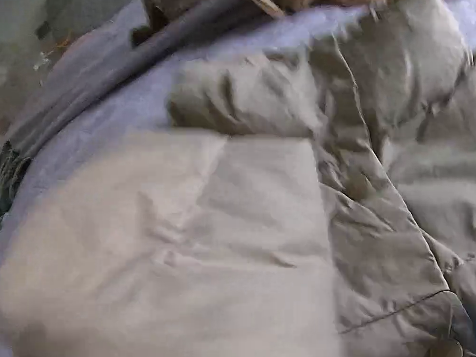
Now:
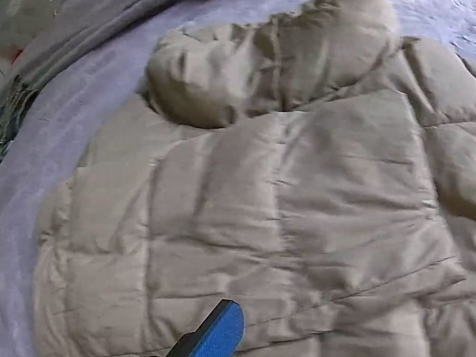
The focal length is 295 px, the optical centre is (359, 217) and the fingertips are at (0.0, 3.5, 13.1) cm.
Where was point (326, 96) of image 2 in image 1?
[417, 115]
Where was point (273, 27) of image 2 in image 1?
[334, 43]
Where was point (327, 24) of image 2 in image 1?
[403, 36]
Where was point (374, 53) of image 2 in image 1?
[457, 65]
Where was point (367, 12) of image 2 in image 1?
[438, 22]
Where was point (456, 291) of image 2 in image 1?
out of view
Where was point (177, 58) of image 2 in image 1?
[217, 83]
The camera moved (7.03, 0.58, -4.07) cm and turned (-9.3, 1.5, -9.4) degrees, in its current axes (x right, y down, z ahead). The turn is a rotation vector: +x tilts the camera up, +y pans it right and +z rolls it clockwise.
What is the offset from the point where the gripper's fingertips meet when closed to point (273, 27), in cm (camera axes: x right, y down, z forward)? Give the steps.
Match in image 1: (334, 43)
Lens distortion: too large to triangulate
Depth by eye ≈ 20.3 cm
Right of the camera ≈ -7.2 cm
Down from the camera ≈ -16.0 cm
From the fingertips = (right, down, depth) - fingertips = (-7.2, -16.0, 20.3) - (0.0, 3.5, 13.1) = (-7.2, -19.5, 7.2) cm
Is that point where the fingertips would close? no
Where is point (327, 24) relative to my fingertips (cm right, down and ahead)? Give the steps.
Match in image 1: (403, 36)
Lens distortion: too large to triangulate
Depth by eye ≈ 19.0 cm
Right of the camera ≈ -2.4 cm
Down from the camera ≈ -14.8 cm
From the fingertips = (right, down, depth) - fingertips = (-2.4, -14.8, 19.0) - (0.0, 3.5, 13.1) = (-2.4, -18.3, 5.9) cm
Is that point where the fingertips would close? no
